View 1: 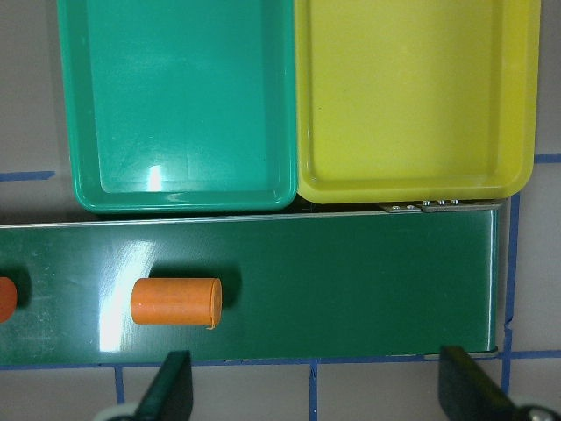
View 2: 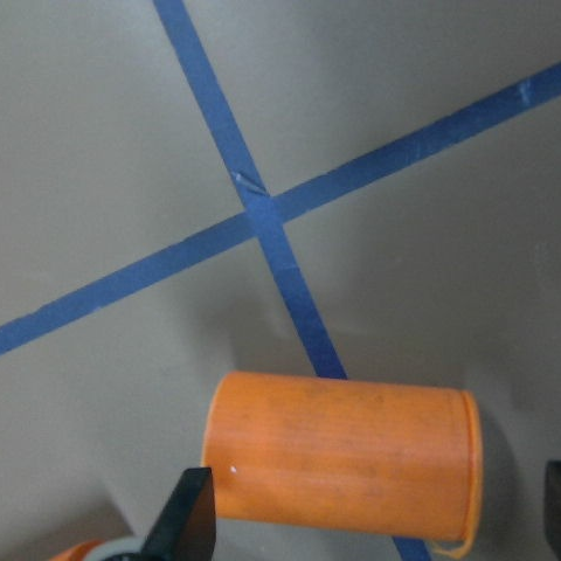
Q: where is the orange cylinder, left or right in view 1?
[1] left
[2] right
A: 1
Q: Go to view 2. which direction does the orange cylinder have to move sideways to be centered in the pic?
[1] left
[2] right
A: 1
